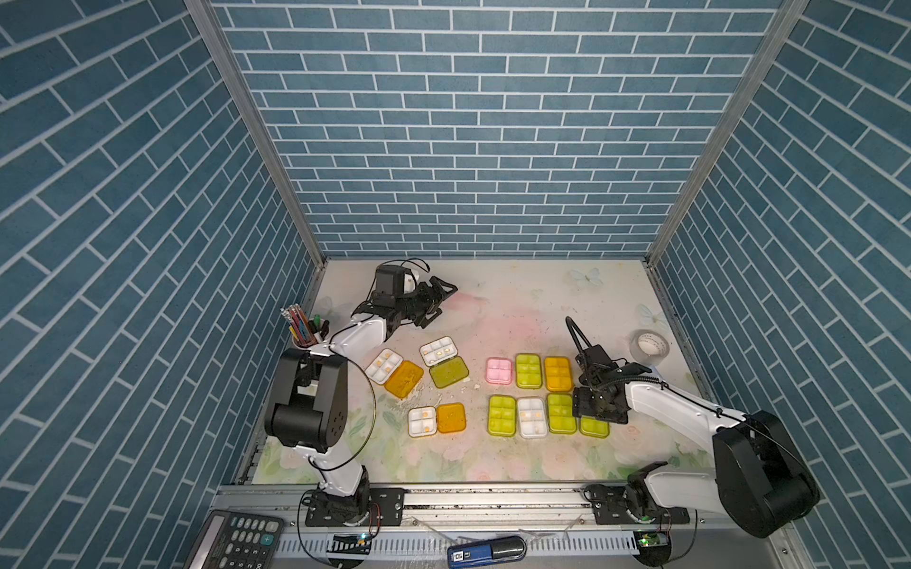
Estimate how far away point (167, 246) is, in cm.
64.0
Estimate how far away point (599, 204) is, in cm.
110.4
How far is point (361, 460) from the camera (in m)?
0.82
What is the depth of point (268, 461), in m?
0.82
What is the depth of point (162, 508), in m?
0.64
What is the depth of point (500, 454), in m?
0.83
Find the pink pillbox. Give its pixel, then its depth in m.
(497, 371), 0.949 m
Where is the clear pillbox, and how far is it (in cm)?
(531, 411), 88.0 cm
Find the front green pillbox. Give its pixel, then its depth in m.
(502, 408), 0.882 m
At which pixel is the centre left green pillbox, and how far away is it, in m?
(446, 367), 0.972 m
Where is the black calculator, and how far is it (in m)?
(224, 530), 0.702 m
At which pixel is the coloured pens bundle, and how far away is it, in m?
(306, 332), 0.896 m
